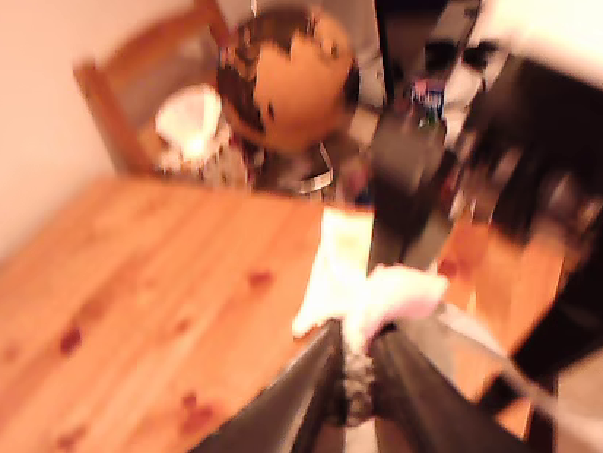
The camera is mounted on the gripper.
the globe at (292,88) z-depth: 1.039 m.
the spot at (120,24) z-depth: 1.091 m.
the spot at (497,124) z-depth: 0.220 m.
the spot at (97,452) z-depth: 0.678 m.
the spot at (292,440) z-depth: 0.087 m.
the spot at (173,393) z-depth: 0.715 m.
